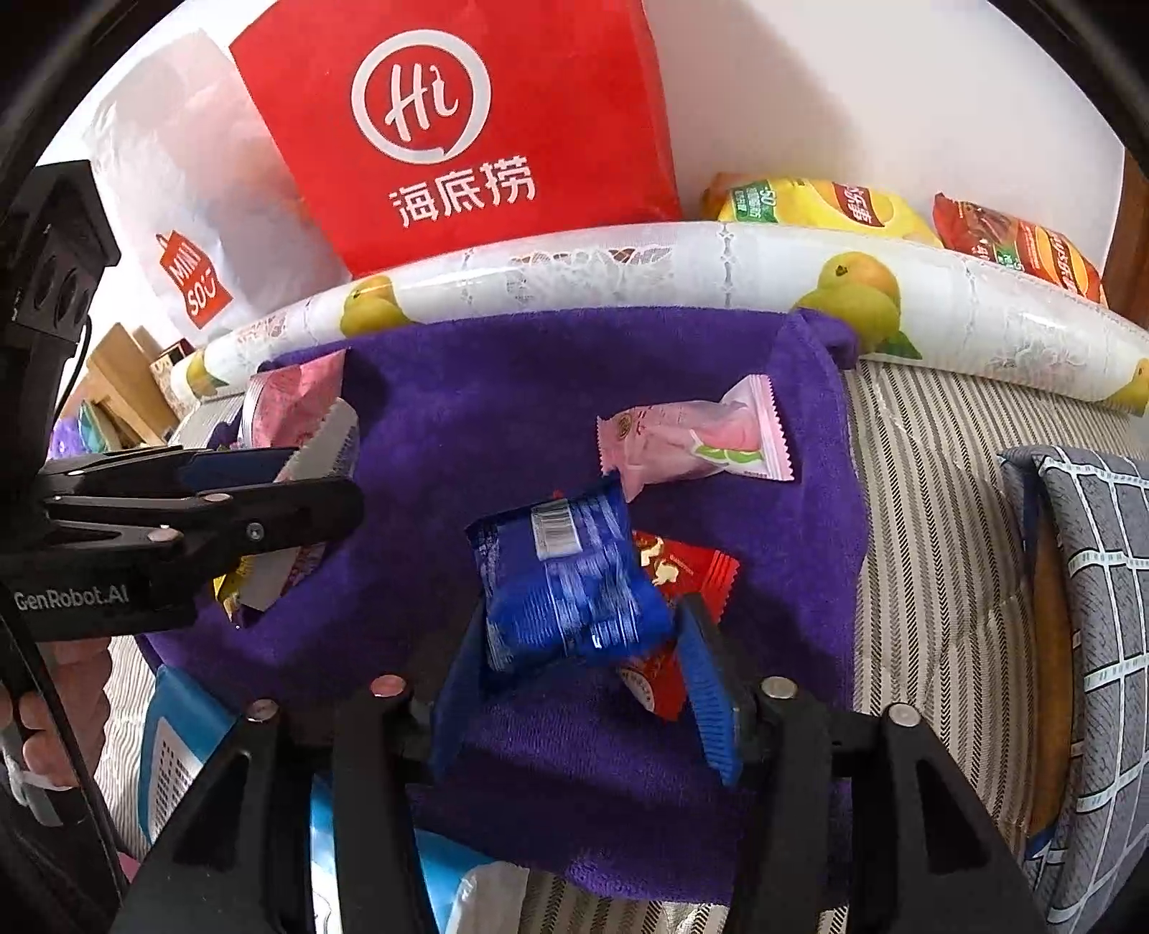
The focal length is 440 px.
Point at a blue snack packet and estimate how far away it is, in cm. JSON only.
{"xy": [568, 588], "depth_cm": 11.1}
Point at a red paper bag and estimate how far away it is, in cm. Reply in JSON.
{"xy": [429, 128], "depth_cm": 16.3}
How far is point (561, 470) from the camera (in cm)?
18.4
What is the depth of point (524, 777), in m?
0.117
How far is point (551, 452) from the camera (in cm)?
19.1
